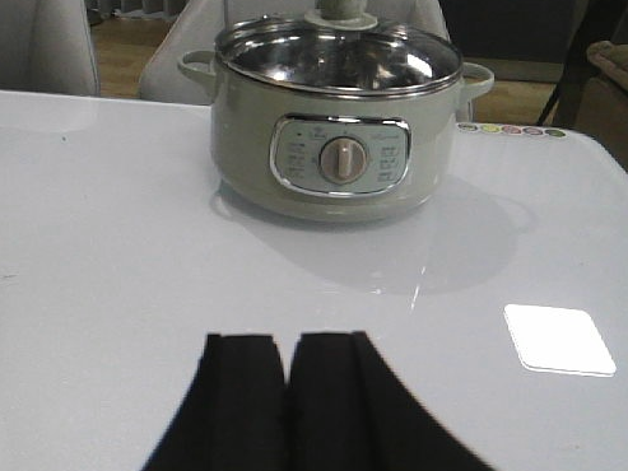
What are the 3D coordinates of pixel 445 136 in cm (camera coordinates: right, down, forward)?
(12.0, -9.1, 58.1)

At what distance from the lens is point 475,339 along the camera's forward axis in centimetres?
47.6

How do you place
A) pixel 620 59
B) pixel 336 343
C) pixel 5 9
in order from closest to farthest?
pixel 336 343
pixel 5 9
pixel 620 59

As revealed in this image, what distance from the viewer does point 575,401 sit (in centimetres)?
43.5

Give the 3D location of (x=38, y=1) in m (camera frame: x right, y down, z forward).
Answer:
(-0.391, -0.333, 0.868)

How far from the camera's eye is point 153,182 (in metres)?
0.637

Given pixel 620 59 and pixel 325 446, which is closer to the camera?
pixel 325 446

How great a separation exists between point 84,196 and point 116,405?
0.888 ft

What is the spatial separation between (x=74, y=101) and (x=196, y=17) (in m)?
0.222

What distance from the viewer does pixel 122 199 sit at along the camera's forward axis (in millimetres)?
604

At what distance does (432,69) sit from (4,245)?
1.324 ft

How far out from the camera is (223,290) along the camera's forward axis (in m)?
0.500

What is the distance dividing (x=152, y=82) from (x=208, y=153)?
0.224 m

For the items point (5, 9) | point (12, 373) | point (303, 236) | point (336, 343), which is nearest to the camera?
point (336, 343)

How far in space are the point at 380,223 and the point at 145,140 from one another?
0.296 m

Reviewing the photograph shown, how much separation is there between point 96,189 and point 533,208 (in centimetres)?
44.3

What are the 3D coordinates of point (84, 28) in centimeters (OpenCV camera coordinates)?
(-32.3, -29.1, 86.2)

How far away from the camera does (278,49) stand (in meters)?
0.577

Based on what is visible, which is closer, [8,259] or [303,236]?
[8,259]

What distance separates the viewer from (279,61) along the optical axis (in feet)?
1.827

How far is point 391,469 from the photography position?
0.079 meters

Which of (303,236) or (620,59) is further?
(620,59)

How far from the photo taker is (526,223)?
0.631 m
